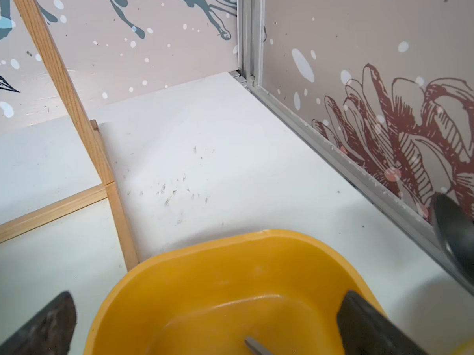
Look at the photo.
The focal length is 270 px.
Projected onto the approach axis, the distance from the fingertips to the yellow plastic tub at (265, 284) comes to 8.0 cm.
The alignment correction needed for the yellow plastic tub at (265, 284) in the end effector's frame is 4.6 cm to the right and 9.0 cm down.
